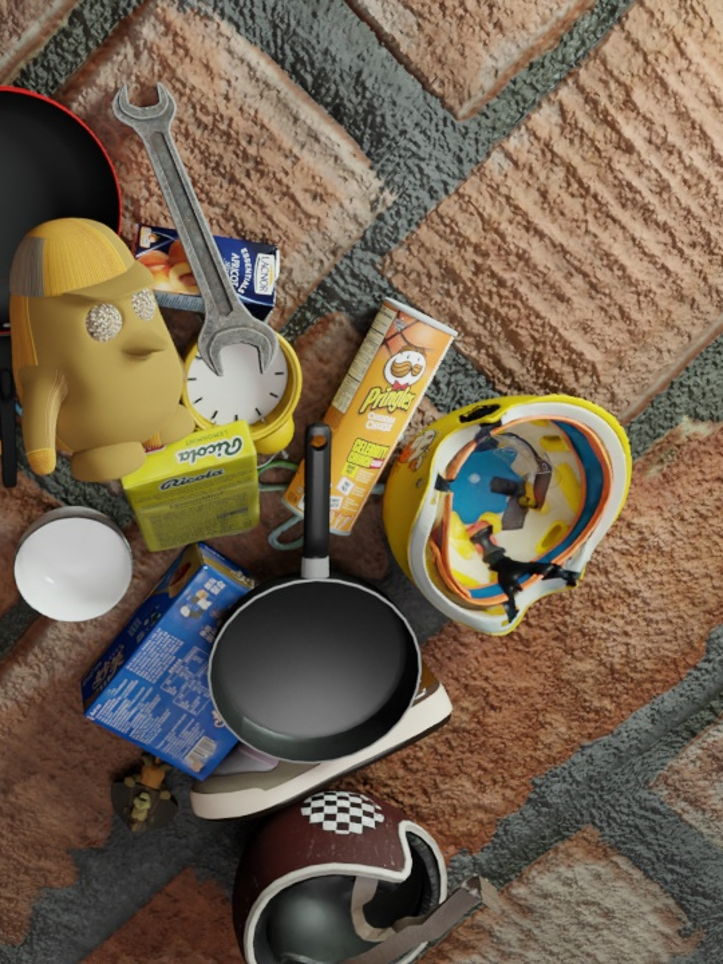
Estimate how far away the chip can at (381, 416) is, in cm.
115.8
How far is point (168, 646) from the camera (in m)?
1.22
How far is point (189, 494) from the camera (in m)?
1.12
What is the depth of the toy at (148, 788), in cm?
131.1
